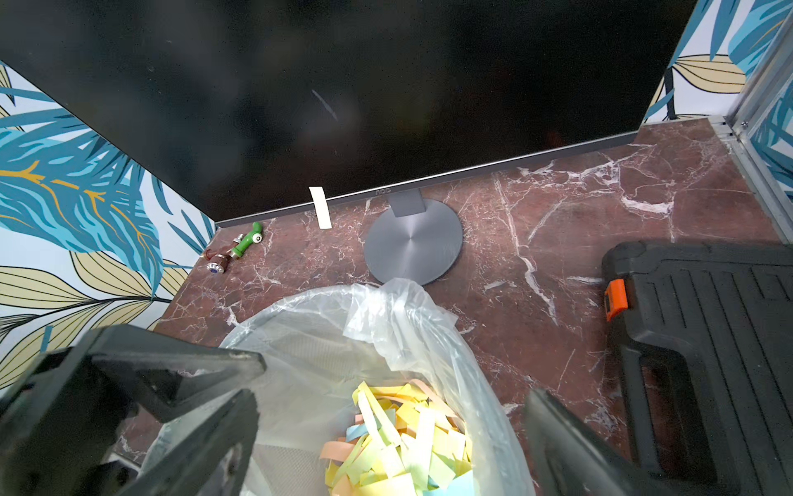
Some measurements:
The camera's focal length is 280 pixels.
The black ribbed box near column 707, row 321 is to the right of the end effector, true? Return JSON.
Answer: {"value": true}
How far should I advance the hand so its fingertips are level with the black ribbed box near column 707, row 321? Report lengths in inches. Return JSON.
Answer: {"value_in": 6.5}
